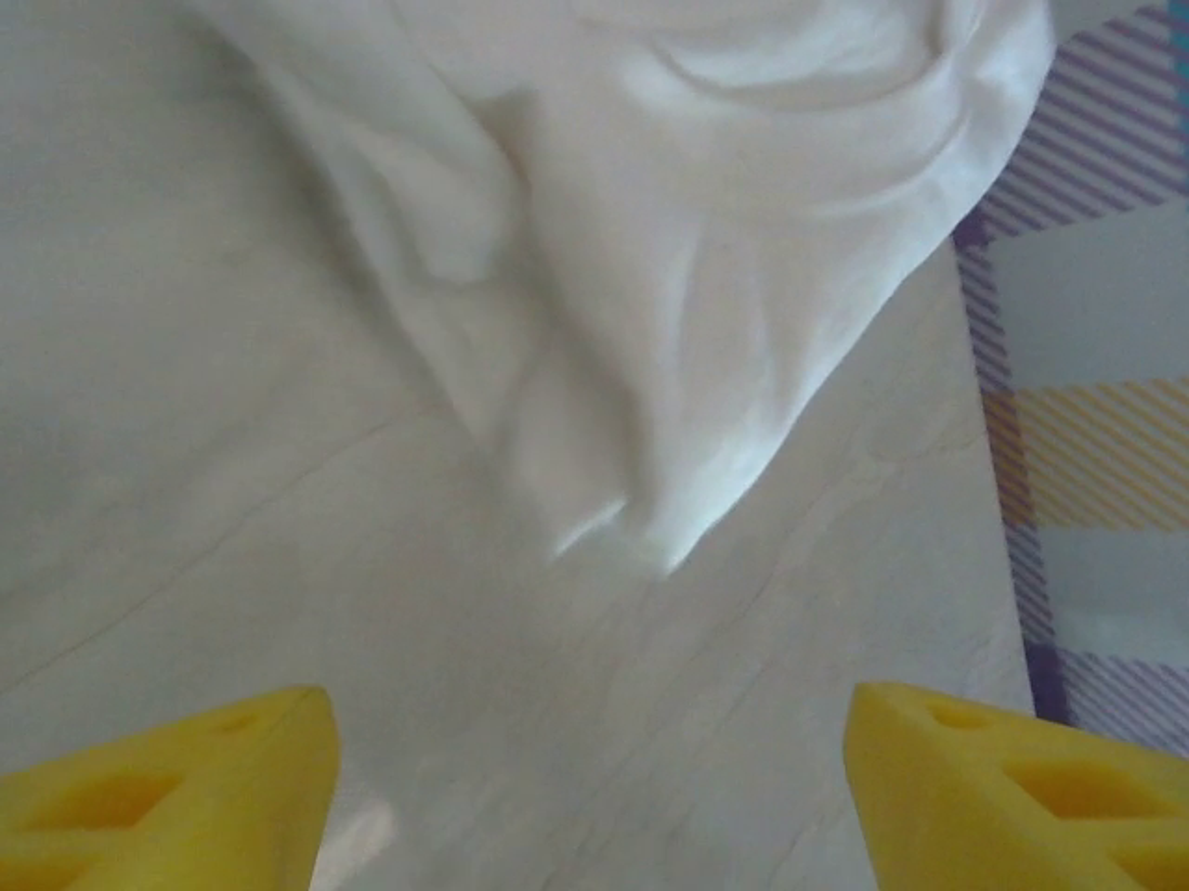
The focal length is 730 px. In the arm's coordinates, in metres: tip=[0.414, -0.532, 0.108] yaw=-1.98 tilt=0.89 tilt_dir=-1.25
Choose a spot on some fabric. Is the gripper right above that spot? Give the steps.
Fabric: at (1074, 245)
Where the gripper would land: (325, 643)
Offset right in the image ≈ 0.364 m
Offset up in the image ≈ 0.161 m
Image right, in the arm's axes = (cos(yaw), sin(yaw)) = (cos(-1.98), sin(-1.98)) = (-0.398, -0.917)
Image up, in the arm's axes = (-sin(yaw), cos(yaw)) = (0.917, -0.398)
Move = offset right * image right + offset up * image up = 0.364 * (-0.398, -0.917) + 0.161 * (0.917, -0.398) = (0.003, -0.398) m
New position = tip + move = (0.414, -0.532) + (0.003, -0.398) = (0.417, -0.930) m
Length of the move = sqrt(0.003^2 + (-0.398)^2) = 0.398 m
Lined up (within 0.02 m)? 0.398 >= 0.02, so no
